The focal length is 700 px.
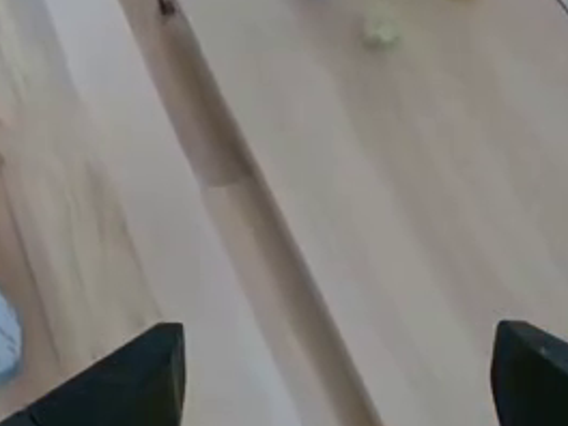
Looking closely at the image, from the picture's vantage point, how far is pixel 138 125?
40.4 cm

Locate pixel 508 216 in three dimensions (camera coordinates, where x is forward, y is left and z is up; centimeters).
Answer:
(33.5, -10.7, -0.2)

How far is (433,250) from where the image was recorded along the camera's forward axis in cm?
32.6

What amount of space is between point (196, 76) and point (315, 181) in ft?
0.41

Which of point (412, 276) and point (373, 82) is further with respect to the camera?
point (373, 82)

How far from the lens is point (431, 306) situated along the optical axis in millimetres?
314

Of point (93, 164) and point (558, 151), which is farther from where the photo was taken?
point (93, 164)

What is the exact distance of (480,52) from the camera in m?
0.38

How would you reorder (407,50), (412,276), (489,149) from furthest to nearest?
(407,50) > (489,149) > (412,276)

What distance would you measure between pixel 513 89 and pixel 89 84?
0.24 meters

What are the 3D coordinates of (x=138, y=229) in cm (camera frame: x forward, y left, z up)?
(37.6, 7.8, -0.9)

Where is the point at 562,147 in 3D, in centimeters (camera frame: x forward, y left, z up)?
(35.1, -14.0, 3.3)

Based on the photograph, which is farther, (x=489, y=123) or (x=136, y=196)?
(x=136, y=196)

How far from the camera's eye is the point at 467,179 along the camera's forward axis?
0.34 metres

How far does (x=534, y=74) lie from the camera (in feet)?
1.22

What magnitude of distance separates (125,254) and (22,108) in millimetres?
114

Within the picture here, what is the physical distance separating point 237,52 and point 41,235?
14.2 cm

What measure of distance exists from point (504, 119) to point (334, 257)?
0.386 ft

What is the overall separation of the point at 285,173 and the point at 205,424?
12.7 centimetres

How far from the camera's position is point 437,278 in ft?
1.05

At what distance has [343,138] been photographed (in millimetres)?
351

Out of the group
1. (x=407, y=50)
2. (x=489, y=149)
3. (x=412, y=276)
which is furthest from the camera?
(x=407, y=50)

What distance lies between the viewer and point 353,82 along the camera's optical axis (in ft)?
1.20
